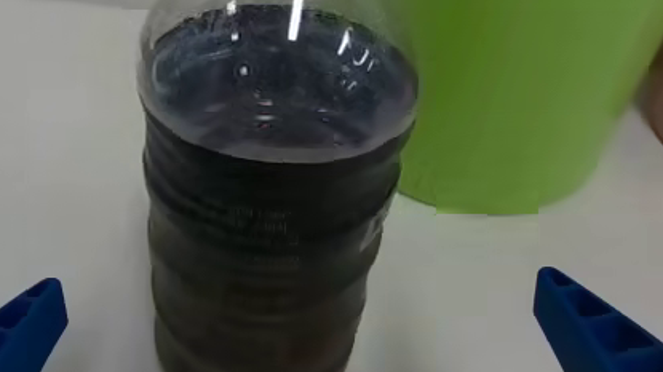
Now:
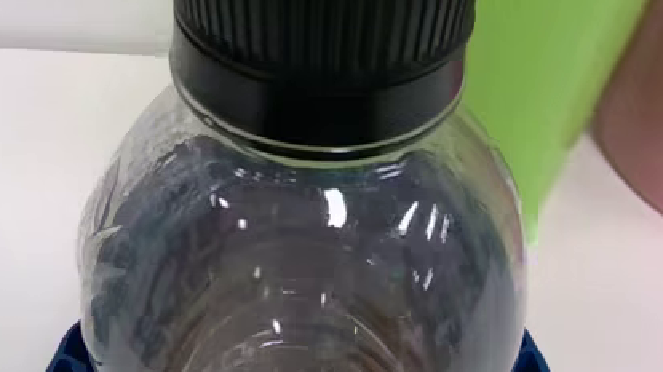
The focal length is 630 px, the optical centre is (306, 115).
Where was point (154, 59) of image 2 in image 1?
hidden
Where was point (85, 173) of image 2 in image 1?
hidden
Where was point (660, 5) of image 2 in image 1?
out of view
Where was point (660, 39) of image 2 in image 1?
out of view
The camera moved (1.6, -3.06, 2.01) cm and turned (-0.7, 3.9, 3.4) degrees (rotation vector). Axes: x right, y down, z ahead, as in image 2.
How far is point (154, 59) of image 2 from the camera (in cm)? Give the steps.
Match in image 1: hidden, so can't triangulate
Estimated depth ~ 39.7 cm
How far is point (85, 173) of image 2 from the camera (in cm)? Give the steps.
Match in image 1: hidden, so can't triangulate
Estimated depth ~ 30.9 cm
